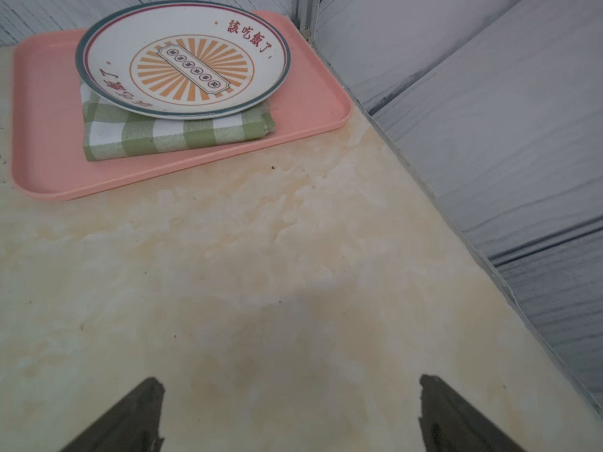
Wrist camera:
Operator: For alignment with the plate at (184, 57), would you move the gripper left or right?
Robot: left
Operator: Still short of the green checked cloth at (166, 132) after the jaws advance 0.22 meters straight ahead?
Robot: No
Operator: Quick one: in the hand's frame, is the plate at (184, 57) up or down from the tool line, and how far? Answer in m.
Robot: up 0.112
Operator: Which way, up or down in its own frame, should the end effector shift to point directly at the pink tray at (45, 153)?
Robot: up
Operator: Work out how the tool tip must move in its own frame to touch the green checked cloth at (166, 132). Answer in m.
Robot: left 0.108, then up 0.056, then forward 0.166
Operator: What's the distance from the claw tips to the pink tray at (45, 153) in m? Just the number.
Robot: 0.269
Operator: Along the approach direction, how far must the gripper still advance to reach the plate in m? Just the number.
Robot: 0.253
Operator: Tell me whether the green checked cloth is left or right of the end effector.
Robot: left
